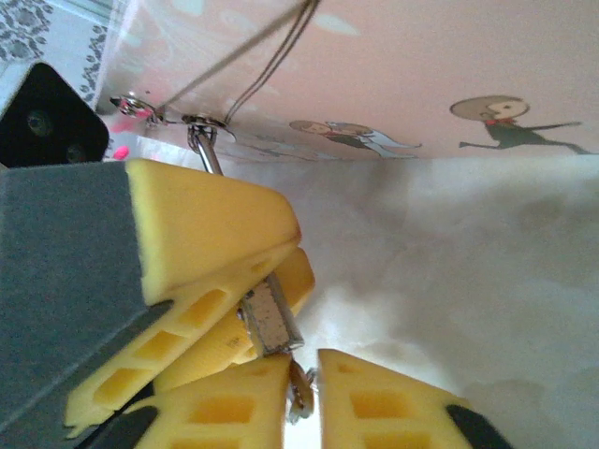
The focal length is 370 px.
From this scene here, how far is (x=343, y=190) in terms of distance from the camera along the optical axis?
0.142 metres

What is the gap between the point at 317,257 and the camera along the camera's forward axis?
0.149 meters

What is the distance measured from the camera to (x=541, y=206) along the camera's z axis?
8.2 centimetres

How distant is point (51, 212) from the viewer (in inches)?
2.96

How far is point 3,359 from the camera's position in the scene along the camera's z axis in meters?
0.063

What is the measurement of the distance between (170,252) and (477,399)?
0.255ft

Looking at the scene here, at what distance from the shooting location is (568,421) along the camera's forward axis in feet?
0.234

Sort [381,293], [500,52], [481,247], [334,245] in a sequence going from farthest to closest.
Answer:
[334,245]
[381,293]
[481,247]
[500,52]

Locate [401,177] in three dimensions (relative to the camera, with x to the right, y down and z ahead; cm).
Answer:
(3.3, -1.7, 11.9)

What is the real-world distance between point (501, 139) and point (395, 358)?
0.067m

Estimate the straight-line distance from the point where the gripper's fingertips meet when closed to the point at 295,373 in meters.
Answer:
0.004

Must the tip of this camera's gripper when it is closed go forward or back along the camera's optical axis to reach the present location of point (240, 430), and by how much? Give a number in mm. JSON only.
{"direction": "back", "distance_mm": 35}

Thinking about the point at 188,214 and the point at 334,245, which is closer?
the point at 188,214

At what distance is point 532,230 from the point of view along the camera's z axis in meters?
0.083

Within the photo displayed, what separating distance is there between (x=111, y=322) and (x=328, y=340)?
0.285ft

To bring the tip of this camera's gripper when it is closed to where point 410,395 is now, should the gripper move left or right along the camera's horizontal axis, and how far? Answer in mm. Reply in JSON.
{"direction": "right", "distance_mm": 20}

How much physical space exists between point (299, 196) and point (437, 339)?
0.091m

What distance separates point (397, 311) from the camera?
0.111 m

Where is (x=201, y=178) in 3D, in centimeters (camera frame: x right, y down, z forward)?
(-2.3, -1.2, 8.5)

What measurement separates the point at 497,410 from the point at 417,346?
0.082ft

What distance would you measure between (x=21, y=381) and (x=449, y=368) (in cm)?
9.2

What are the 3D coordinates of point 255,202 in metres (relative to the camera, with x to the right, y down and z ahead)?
(-0.011, -0.006, 0.089)

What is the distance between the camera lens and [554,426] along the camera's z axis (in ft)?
0.240

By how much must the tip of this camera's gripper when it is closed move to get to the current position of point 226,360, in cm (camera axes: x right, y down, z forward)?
(-2.3, 0.5, 1.7)

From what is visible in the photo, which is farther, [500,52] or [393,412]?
[393,412]

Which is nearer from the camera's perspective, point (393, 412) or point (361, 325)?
point (393, 412)

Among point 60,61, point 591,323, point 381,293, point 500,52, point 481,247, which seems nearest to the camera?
point 500,52
